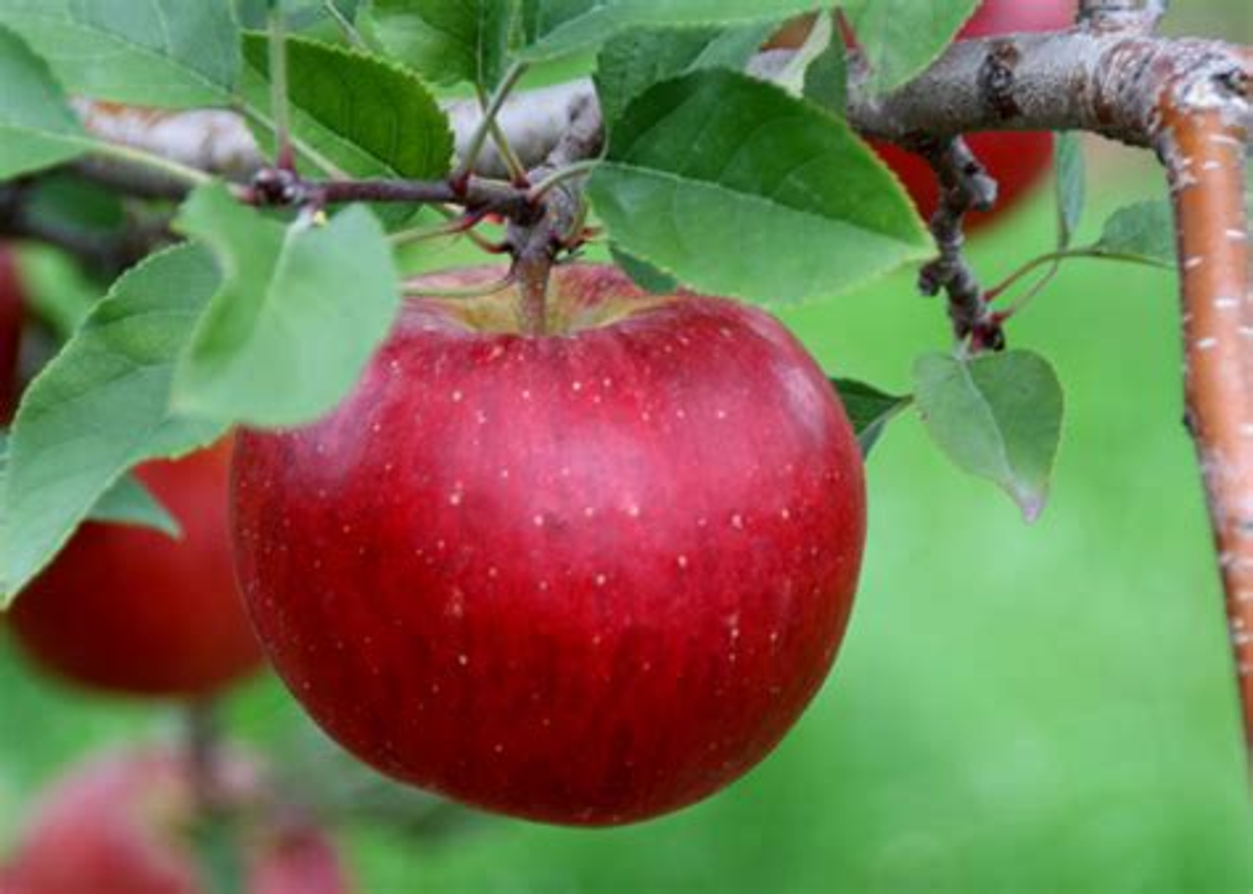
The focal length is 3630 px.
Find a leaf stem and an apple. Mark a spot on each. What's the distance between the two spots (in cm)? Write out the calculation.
Leaf stem: pixel (487, 120), depth ≈ 45.8 cm
Apple: pixel (561, 546), depth ≈ 46.3 cm
Gap in the image plane ≈ 5.5 cm
Depth gap = 46.3 - 45.8 = 0.5 cm
Distance = √(gap in the image plane² + depth gap²) = √(5.5² + 0.5²) = 5.5 cm
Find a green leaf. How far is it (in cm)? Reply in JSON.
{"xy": [752, 191], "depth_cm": 44.3}
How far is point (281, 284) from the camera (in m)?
0.396
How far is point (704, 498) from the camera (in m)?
0.468
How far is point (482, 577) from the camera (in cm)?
46.3
